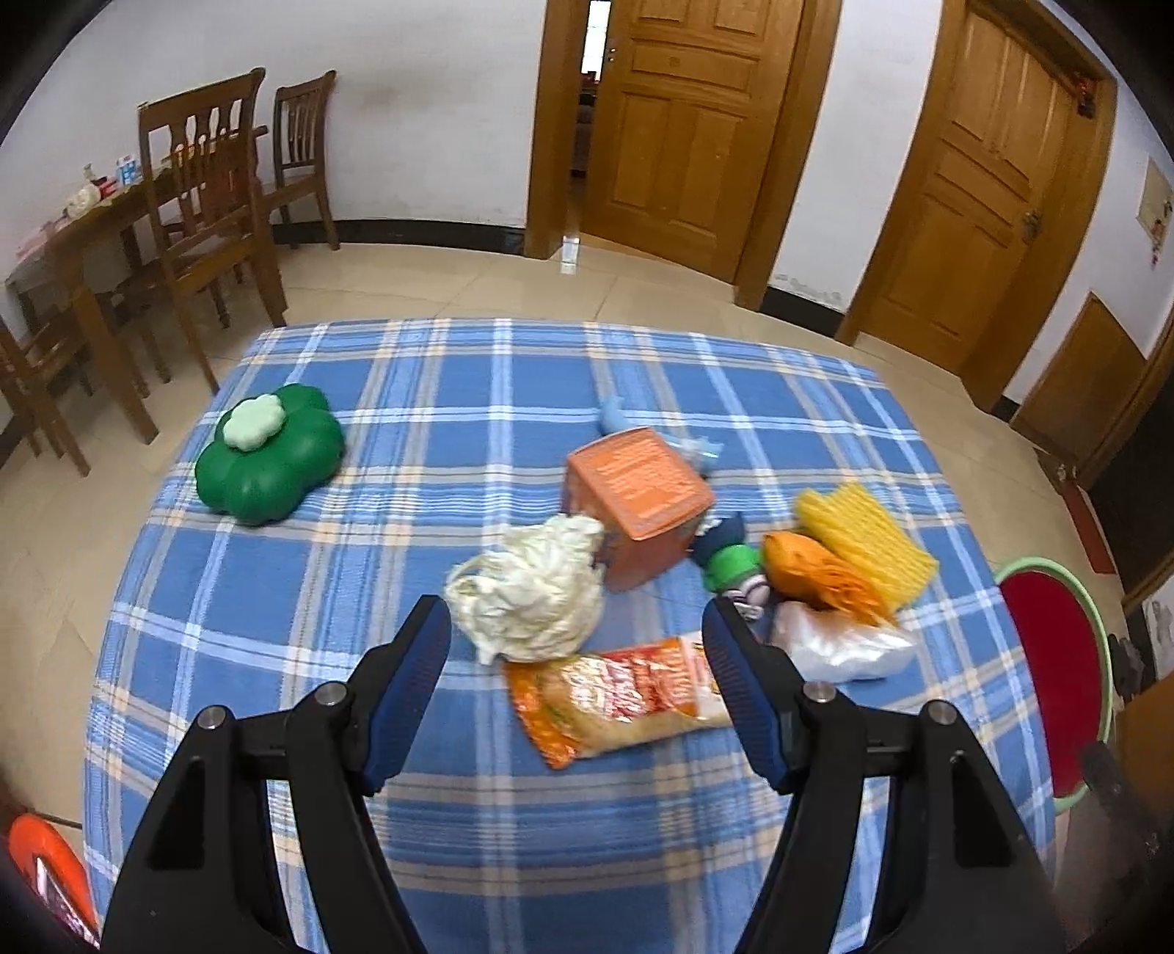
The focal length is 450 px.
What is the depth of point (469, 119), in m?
1.280
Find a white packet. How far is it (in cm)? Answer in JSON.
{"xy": [829, 647], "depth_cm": 15.8}
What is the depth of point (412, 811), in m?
0.127
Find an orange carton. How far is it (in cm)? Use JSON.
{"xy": [629, 481], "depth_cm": 17.9}
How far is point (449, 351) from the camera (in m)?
0.300
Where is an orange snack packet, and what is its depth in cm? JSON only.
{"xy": [580, 707], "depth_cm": 14.6}
